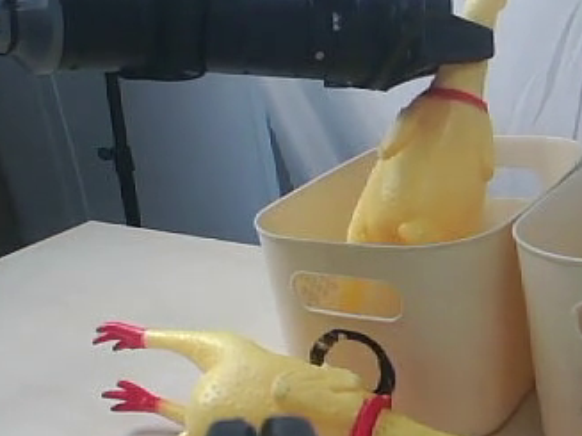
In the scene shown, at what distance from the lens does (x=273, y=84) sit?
50.58 inches

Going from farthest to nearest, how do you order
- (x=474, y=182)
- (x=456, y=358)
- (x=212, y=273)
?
(x=212, y=273)
(x=474, y=182)
(x=456, y=358)

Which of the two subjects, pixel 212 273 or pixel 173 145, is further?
pixel 173 145

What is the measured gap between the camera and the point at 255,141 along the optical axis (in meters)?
1.392

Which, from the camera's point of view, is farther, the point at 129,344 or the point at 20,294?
the point at 20,294

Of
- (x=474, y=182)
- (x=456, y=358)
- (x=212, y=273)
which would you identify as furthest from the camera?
(x=212, y=273)

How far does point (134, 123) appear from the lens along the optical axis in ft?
5.226

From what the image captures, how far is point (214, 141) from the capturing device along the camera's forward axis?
1.464 metres

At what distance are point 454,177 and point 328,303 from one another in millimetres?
117

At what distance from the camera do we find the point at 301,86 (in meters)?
1.233

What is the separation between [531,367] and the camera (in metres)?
0.580

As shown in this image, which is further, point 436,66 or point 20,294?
point 20,294

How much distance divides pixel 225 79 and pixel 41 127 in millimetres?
780

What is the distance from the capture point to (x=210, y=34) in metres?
0.519

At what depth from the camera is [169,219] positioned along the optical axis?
1.627 metres

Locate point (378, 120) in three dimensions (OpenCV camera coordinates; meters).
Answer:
(0.106, -0.119, 1.075)

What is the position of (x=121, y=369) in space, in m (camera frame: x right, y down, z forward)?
(-0.142, 0.127, 0.729)

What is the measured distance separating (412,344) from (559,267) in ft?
0.372

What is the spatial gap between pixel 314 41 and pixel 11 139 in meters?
1.734

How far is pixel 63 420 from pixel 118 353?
0.107 meters

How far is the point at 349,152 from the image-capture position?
1175 mm

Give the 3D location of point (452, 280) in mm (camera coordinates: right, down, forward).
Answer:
(94, 37, 515)

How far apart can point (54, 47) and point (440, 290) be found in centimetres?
26.1
